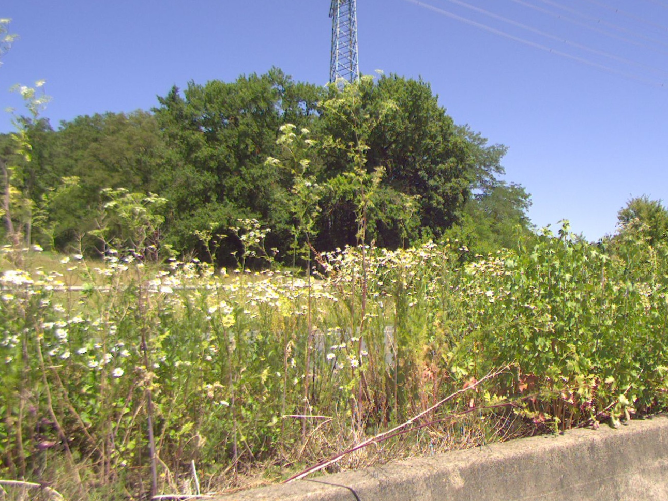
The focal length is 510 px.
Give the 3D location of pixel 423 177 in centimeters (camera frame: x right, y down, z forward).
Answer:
(878, -684, 4950)

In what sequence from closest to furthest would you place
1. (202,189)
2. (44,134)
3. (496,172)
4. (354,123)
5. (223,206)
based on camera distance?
1. (354,123)
2. (223,206)
3. (202,189)
4. (496,172)
5. (44,134)

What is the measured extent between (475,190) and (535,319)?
219 ft

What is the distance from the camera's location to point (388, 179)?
154ft

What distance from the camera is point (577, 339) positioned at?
266 centimetres

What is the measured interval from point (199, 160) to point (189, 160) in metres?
1.87

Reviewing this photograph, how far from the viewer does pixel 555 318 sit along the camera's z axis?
245 centimetres

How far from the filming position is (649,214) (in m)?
41.7

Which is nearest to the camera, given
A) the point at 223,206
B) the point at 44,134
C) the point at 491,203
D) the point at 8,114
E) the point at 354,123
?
the point at 354,123

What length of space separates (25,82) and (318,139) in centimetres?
111

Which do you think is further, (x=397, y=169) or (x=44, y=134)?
(x=44, y=134)

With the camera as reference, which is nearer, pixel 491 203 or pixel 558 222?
pixel 558 222

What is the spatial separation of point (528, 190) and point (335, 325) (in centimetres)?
6225

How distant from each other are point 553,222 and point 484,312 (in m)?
0.58

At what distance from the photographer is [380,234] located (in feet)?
149

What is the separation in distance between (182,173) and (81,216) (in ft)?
102

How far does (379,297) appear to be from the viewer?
2453 millimetres

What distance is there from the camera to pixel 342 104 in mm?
2031

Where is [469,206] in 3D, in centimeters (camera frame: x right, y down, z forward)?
(1531, -475, 5638)

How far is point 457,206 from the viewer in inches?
2069

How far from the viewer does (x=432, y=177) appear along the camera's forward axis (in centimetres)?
4849

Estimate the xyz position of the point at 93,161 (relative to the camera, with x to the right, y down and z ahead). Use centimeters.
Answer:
(-2539, -901, 5704)

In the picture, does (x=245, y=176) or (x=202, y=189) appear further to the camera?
(x=202, y=189)
